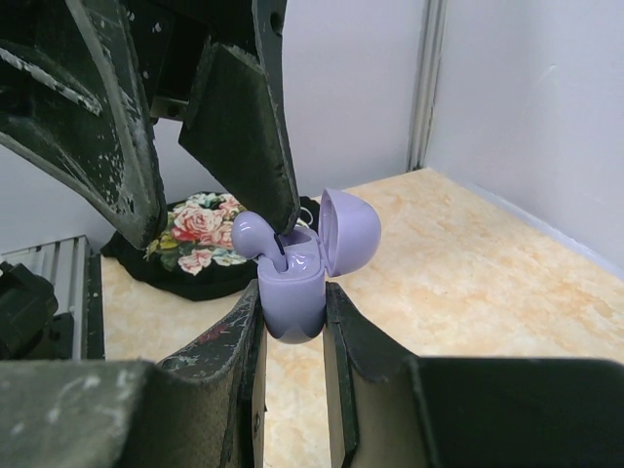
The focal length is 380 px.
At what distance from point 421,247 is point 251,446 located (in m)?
0.585

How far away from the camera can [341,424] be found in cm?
8.3

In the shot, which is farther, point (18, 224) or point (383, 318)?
point (18, 224)

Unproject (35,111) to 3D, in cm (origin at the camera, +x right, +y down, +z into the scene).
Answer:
(-8.4, -3.8, 11.5)

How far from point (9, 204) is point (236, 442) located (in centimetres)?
73.2

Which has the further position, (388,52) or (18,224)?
(388,52)

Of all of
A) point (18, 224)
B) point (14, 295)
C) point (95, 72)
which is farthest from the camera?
point (18, 224)

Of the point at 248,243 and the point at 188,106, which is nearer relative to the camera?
the point at 248,243

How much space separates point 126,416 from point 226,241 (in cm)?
59.3

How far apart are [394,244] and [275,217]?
0.536m

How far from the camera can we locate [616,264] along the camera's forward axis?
0.580 meters

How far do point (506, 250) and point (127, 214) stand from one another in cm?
64.6

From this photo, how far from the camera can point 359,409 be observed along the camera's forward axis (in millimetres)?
62

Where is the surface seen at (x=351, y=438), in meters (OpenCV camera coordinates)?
(0.007, 0.037, 0.070)

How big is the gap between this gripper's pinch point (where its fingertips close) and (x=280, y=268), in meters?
0.037

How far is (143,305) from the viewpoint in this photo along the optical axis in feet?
1.795

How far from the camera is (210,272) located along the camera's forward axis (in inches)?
21.35

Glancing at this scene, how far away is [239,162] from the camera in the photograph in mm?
144

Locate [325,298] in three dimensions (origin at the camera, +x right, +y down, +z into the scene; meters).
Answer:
(0.004, 0.019, 0.116)

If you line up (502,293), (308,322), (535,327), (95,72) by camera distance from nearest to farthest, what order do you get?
(95,72)
(308,322)
(535,327)
(502,293)

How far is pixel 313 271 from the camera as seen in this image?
11.1 cm

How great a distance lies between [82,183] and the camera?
105mm

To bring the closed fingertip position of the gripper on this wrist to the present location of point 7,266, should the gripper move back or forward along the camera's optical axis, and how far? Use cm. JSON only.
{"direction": "forward", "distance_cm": 22.1}

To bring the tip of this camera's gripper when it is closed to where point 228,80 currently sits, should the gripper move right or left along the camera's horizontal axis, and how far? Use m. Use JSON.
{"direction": "left", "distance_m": 0.028}

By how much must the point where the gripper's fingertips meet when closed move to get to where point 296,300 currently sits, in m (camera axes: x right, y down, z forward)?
(-0.001, -0.002, -0.040)

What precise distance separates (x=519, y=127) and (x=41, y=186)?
0.826 metres

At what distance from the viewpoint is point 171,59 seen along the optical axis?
0.153 m
